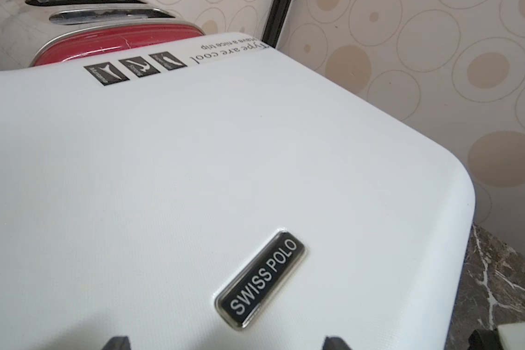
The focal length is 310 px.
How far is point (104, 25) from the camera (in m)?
0.32
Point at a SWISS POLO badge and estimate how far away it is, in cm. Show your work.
Pixel: (260, 279)
Endpoints: (247, 266), (273, 290)
Apparent size = sqrt((273 - 247)^2 + (290 - 266)^2) = 35 px
Real size ≈ 1.5 cm
Depth = focal length * real size / apparent size = 310 * 1.5 / 35 = 13.3 cm
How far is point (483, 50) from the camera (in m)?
0.55
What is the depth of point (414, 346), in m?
0.14
